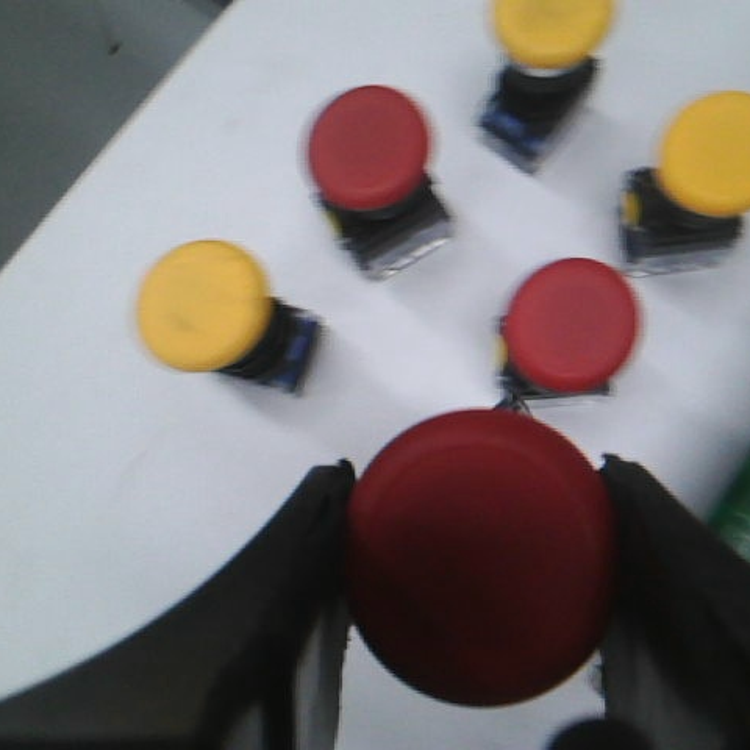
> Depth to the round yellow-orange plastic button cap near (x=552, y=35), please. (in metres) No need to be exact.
0.23
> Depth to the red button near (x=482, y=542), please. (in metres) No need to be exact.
0.10
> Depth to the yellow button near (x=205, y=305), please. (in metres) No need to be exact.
0.22
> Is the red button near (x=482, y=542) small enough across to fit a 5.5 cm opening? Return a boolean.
true
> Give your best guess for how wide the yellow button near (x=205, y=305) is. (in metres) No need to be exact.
0.04
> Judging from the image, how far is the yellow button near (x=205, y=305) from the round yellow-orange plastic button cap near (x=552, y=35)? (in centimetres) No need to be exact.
13
